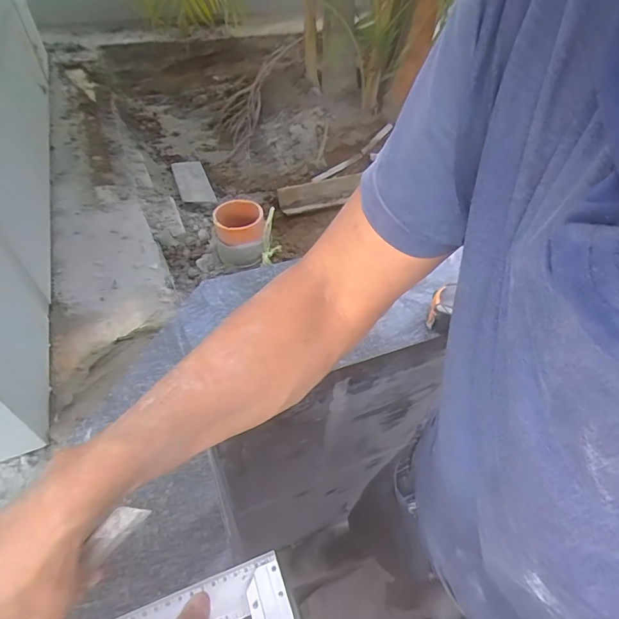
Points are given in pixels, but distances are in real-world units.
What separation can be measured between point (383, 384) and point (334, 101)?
0.761 m

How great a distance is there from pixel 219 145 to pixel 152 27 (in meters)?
0.671

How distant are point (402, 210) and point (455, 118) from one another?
0.179 ft

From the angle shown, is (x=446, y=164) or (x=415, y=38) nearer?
(x=446, y=164)

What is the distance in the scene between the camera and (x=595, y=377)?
11.3cm

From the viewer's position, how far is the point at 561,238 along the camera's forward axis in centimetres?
11.5

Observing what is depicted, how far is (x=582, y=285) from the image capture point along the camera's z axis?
0.342 ft

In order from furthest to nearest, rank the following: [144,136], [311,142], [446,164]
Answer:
[144,136]
[311,142]
[446,164]

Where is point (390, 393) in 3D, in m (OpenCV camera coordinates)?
(0.132, 0.137, 0.673)

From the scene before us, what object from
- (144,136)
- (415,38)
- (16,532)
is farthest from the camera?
(144,136)

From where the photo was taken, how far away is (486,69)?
17.7cm

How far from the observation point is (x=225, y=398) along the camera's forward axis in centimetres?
28.7

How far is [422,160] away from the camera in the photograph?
21.8 centimetres

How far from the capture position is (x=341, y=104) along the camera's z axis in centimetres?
104.2

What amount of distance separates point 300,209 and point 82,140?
20.99 inches

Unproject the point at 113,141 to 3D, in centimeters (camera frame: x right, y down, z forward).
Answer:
(-46.2, -39.5, 97.3)

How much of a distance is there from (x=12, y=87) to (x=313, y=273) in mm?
1106

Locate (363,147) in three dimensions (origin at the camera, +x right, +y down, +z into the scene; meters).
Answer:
(0.131, -0.393, 0.997)

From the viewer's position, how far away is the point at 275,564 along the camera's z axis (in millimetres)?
381

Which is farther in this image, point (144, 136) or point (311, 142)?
point (144, 136)

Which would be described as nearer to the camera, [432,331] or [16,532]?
[16,532]

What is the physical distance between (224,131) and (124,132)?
0.264m

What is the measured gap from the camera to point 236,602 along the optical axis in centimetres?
36.5
